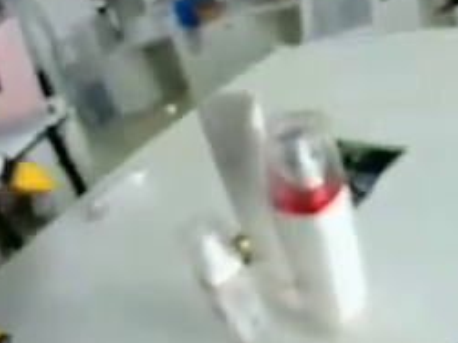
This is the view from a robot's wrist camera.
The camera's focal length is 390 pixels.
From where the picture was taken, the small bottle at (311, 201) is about 21.6 cm away.
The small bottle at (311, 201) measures 4.8 cm across.
